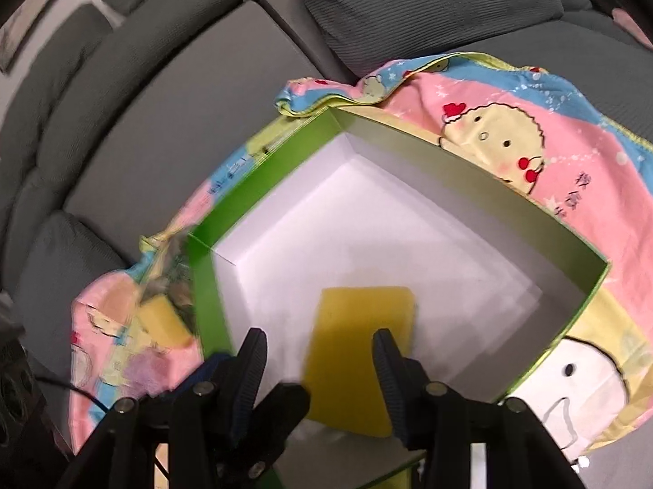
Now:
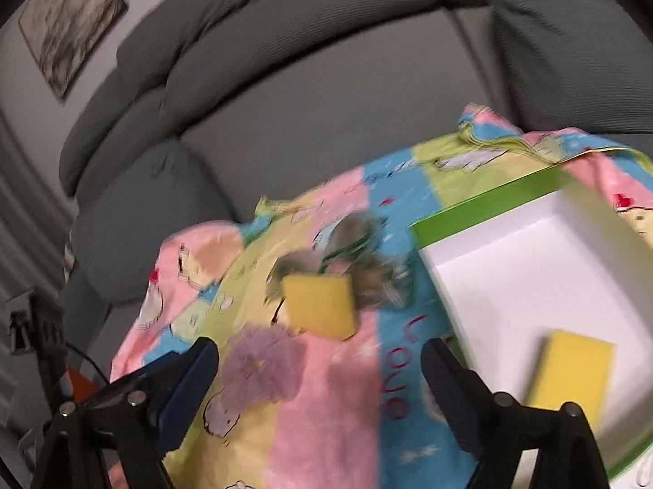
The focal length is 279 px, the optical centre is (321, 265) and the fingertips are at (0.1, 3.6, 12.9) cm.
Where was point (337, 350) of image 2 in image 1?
[186, 357]
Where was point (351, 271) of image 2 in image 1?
[167, 287]
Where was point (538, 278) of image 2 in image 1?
[332, 231]
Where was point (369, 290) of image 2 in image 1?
[186, 299]
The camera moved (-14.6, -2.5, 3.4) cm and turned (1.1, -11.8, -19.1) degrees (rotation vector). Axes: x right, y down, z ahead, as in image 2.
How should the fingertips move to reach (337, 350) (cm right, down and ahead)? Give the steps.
In image 1: (186, 357)
Lens distortion: too large to triangulate
Depth ≈ 29.4 cm
Right of the camera ≈ 1.7 cm
Down from the camera ≈ 9.3 cm
From the fingertips = (right, down, depth) - fingertips = (1.7, 9.3, 29.4) - (0.1, 3.6, 12.9) = (1.6, 5.7, 16.5) cm
Between the fingers? no
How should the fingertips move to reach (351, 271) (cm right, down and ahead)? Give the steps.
In image 1: (167, 287)
Lens distortion: too large to triangulate
Depth ≈ 29.8 cm
Right of the camera = (x - centre x) · depth / focal length = (351 - 321) · 29.8 / 279 = 3.2 cm
Down from the camera = (y - centre y) · depth / focal length = (271 - 265) · 29.8 / 279 = 0.6 cm
From the fingertips = (right, down, depth) - fingertips = (3.2, 0.6, 29.8) - (0.1, 3.6, 12.9) = (3.1, -3.0, 16.9) cm
Between the fingers? no
